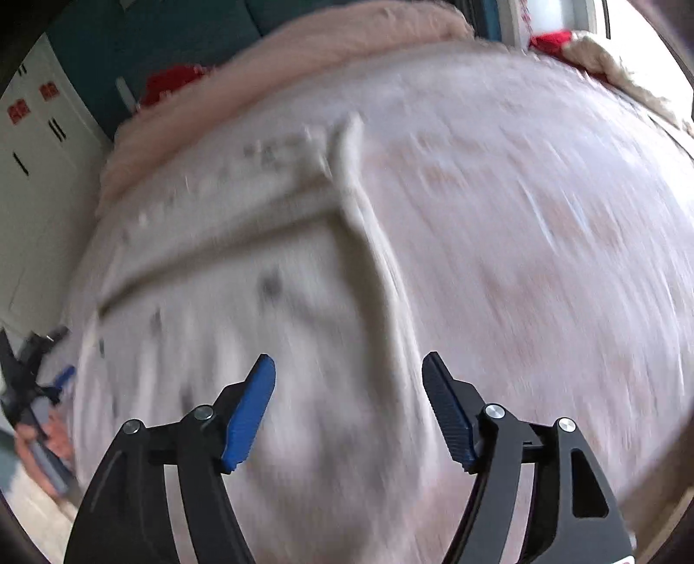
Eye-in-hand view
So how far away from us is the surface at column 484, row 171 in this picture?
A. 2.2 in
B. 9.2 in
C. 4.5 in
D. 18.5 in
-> B.
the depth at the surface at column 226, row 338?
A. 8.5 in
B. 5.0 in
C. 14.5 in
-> A.
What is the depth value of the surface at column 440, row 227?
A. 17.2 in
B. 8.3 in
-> B.
